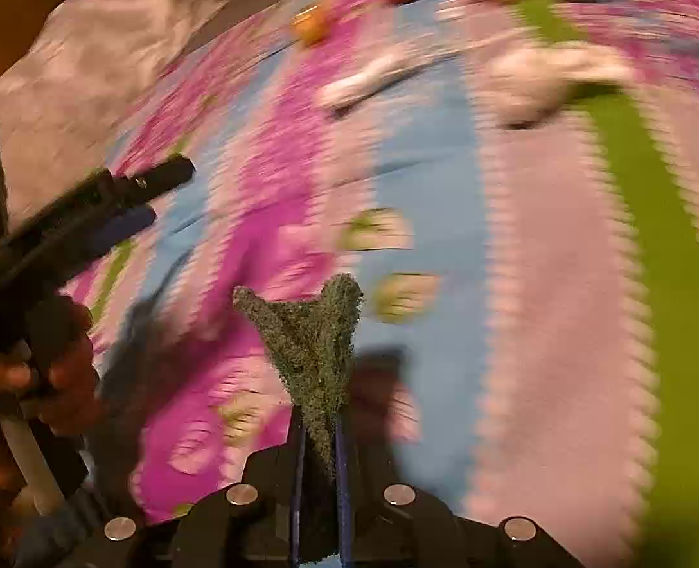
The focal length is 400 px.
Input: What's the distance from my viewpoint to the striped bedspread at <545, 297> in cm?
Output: 15.8 cm from the camera.
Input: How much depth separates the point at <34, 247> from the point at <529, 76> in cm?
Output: The gap is 5.3 cm.
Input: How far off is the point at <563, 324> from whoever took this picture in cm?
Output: That's 14.7 cm.
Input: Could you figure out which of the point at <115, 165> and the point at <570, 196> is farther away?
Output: Probably the point at <115, 165>.
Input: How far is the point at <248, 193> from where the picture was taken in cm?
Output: 32.8 cm.
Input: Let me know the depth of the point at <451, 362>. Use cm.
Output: Around 16.2 cm.
